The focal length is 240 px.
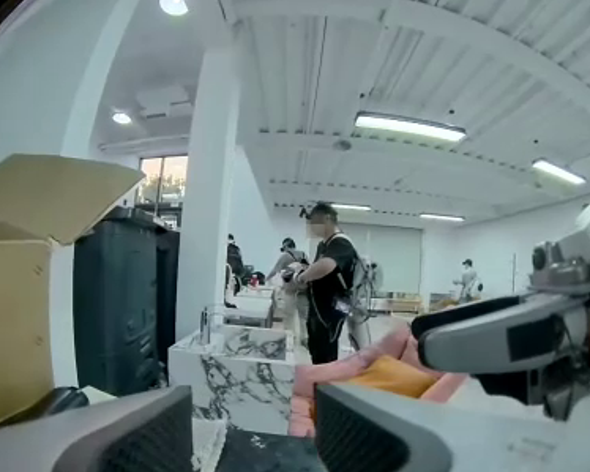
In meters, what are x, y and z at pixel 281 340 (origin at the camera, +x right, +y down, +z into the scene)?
(-0.055, 0.511, 1.102)

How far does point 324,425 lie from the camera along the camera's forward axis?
79mm

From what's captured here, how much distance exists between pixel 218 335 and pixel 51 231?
36.96 inches

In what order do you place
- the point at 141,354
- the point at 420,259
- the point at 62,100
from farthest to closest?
the point at 420,259 > the point at 141,354 > the point at 62,100

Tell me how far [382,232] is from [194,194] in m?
4.177

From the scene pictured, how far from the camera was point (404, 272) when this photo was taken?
4655 millimetres

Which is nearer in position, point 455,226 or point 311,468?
point 311,468

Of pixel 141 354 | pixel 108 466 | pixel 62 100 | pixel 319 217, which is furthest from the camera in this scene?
pixel 319 217

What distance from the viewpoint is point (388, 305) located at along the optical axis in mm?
4506

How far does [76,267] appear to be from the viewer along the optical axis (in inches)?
24.82

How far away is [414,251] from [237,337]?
450.4cm

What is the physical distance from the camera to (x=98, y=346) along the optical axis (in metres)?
0.626

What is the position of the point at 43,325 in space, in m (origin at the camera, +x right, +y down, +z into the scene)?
(-0.388, 0.132, 0.227)

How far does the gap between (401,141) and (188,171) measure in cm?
285.2

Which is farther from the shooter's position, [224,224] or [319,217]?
[319,217]

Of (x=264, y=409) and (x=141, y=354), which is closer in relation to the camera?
(x=264, y=409)

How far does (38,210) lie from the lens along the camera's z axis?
0.987ft

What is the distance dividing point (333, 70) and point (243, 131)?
4.117ft

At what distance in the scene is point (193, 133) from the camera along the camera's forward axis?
1347mm

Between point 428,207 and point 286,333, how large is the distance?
4.495m

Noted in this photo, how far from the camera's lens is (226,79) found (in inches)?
56.21

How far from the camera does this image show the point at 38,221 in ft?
0.931

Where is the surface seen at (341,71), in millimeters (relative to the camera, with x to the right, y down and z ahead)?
(458, -1474, 1994)
